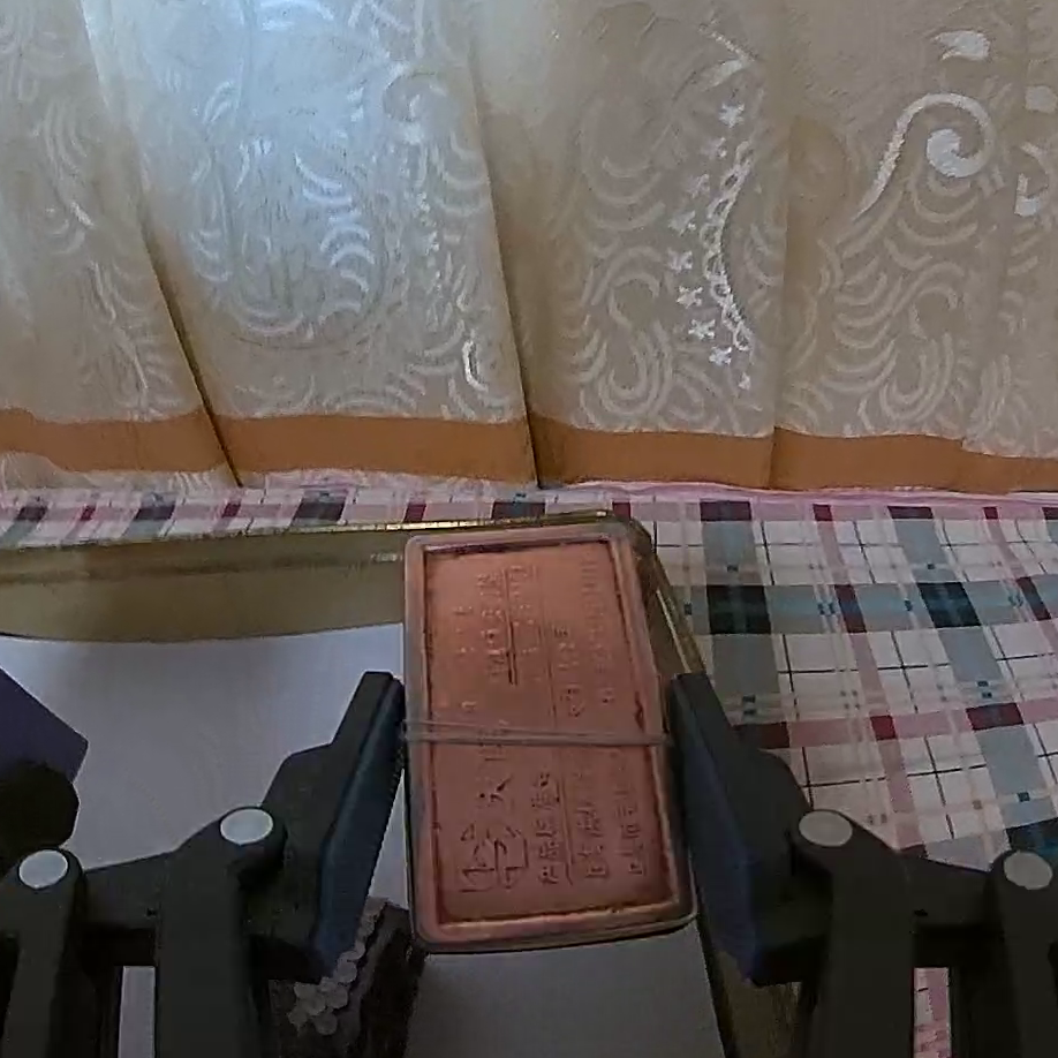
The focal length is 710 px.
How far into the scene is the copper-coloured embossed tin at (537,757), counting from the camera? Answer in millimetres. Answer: 106 millimetres
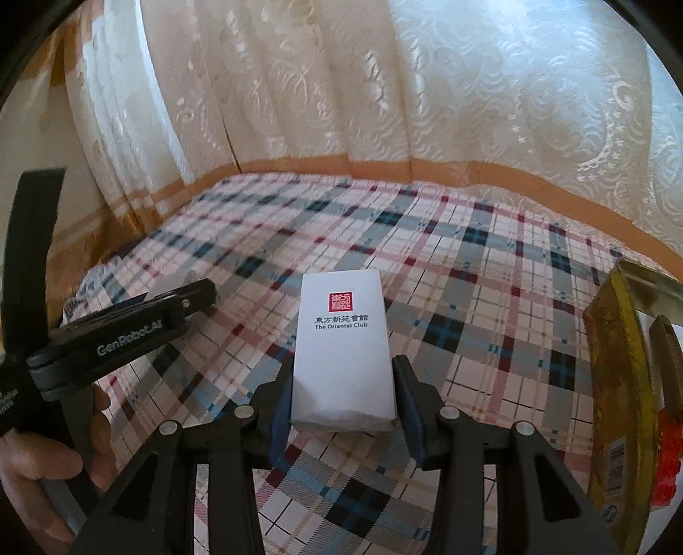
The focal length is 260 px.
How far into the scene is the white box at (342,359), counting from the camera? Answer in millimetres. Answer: 106 millimetres
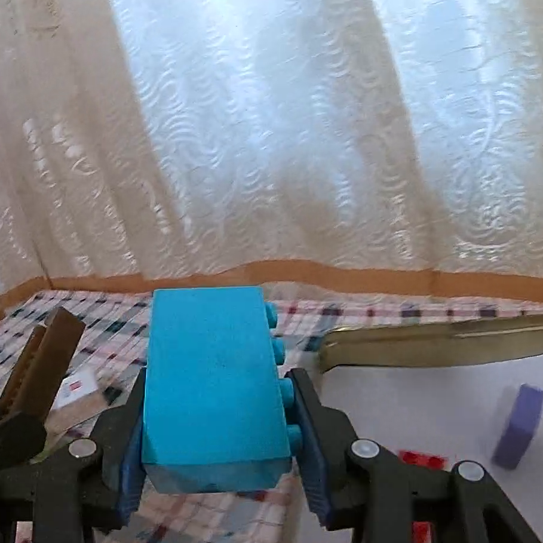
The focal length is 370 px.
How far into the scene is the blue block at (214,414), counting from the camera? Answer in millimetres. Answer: 93 millimetres
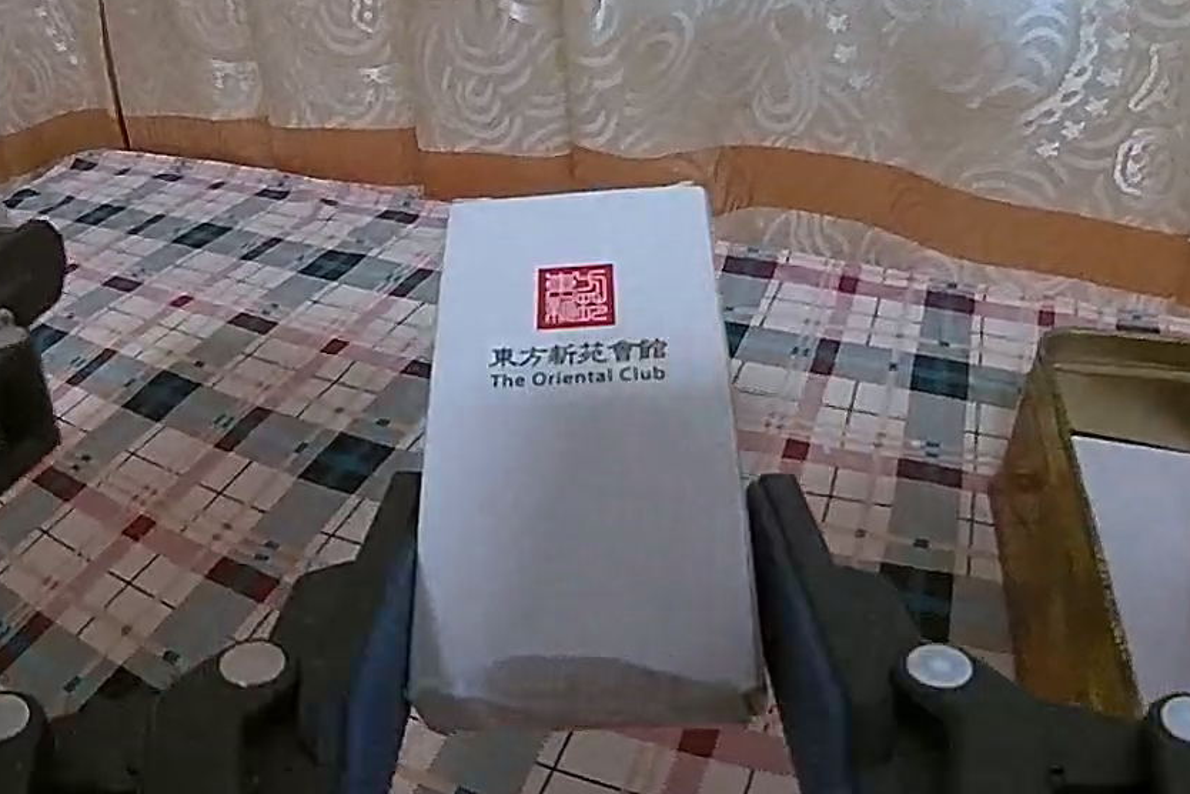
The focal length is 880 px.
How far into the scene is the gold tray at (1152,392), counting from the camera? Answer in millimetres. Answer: 227 millimetres
